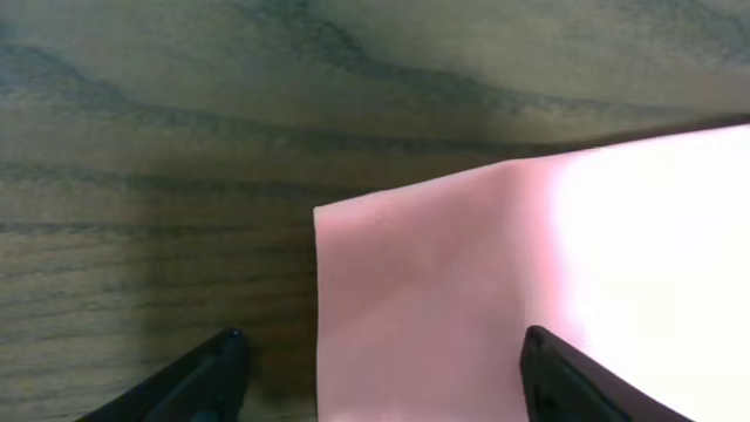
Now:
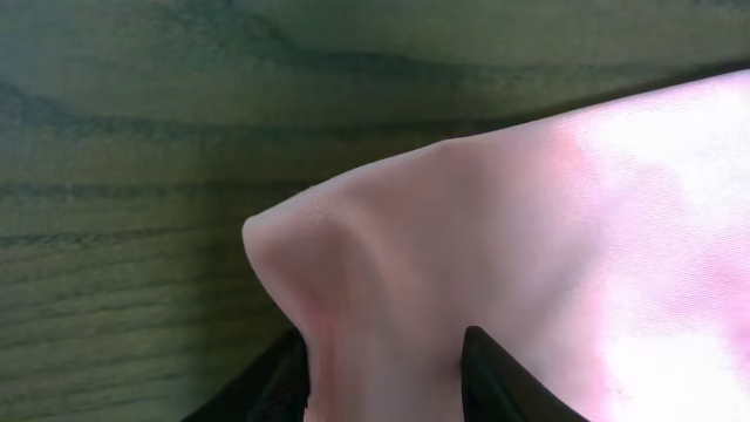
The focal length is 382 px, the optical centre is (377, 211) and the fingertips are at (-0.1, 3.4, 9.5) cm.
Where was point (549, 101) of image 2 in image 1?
[595, 132]
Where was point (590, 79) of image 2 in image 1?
[632, 116]
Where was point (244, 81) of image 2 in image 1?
[314, 86]
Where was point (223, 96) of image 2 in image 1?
[292, 99]
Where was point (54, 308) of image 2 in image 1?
[99, 301]
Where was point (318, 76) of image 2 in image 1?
[387, 89]
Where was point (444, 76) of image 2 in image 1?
[506, 101]
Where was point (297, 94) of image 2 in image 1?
[365, 104]
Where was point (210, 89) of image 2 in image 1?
[279, 91]
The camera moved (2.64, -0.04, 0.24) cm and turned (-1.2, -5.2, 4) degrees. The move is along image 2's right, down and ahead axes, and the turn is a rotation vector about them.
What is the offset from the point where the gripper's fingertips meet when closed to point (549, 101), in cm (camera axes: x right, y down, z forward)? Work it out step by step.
Same point in image 1: (595, 132)
Lens distortion: small
Without the rotation = (595, 132) rotated by (1.2, 5.2, -4) degrees = (638, 101)
Shift in x = 638 - 549 = 89 px
Pixels from centre = 638 - 377 = 261 px
Depth = (focal length × move right - pixels from centre × move ahead) / shift = (382 × 2.64 - 261 × 0.24) / 89 = (1008.48 - 62.64) / 89 = 945.84 / 89 = 10.6 cm
Right of the camera = (x - centre x) × depth / focal length = (549 - 377) × 10.6 / 382 = 4.8 cm
Down from the camera = (y - centre y) × depth / focal length = (101 - 211) × 10.6 / 382 = -3.1 cm
From the fingertips = (right, down, depth) - fingertips = (4.8, -3.1, 10.6) - (-0.1, 3.4, 9.5) = (4.9, -6.5, 1.1) cm
Between the fingers? no
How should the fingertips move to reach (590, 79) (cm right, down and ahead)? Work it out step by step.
Same point in image 1: (632, 116)
Lens distortion: small
Without the rotation = (632, 116) rotated by (1.2, 5.2, -4) degrees = (679, 80)
Shift in x = 679 - 590 = 89 px
Pixels from centre = 679 - 377 = 302 px
Depth = (focal length × move right - pixels from centre × move ahead) / shift = (382 × 2.64 - 302 × 0.24) / 89 = (1008.48 - 72.48) / 89 = 936 / 89 = 10.5 cm
Right of the camera = (x - centre x) × depth / focal length = (590 - 377) × 10.5 / 382 = 5.9 cm
Down from the camera = (y - centre y) × depth / focal length = (79 - 211) × 10.5 / 382 = -3.6 cm
From the fingertips = (right, down, depth) - fingertips = (5.9, -3.6, 10.5) - (-0.1, 3.4, 9.5) = (6.0, -7.0, 1.0) cm
Between the fingers? no
